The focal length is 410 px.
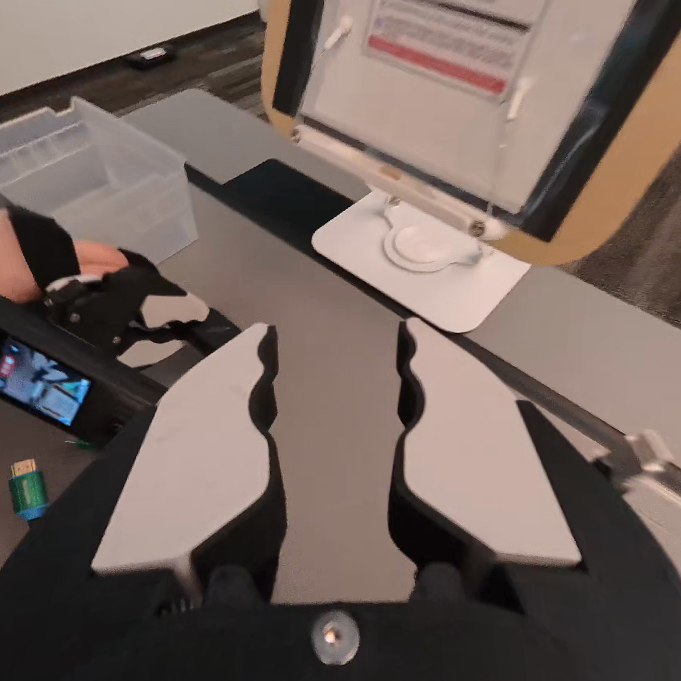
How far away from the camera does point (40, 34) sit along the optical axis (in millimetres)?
2236

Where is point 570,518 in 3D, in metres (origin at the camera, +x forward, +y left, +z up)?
(0.067, -0.038, -0.030)

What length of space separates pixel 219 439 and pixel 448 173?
295 mm

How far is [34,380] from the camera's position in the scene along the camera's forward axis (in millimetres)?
205

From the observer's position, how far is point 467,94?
292mm

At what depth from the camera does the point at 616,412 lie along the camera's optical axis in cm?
36.8

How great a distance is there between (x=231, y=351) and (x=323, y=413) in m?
0.263

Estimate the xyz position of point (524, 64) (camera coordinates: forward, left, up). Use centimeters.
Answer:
(26.6, -11.7, 17.5)

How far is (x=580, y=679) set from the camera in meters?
0.045

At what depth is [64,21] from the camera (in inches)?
89.90

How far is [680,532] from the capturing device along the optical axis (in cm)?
23.3

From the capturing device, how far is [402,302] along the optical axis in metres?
0.440

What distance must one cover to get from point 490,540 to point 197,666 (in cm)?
4.4

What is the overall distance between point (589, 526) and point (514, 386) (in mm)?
341

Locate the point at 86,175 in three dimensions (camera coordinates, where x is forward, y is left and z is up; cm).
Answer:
(54.6, 33.3, 21.6)

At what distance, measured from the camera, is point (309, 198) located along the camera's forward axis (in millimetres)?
556
